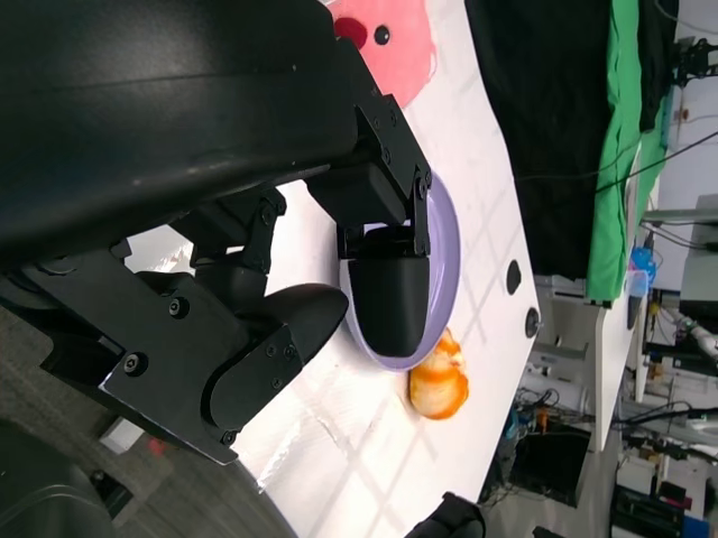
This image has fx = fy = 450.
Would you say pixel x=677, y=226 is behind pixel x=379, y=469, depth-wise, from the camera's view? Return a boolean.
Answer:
true
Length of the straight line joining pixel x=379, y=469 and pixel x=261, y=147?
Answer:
Straight line: 0.446 m.
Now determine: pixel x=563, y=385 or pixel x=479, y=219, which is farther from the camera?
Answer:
Pixel x=563, y=385 is the farther one.
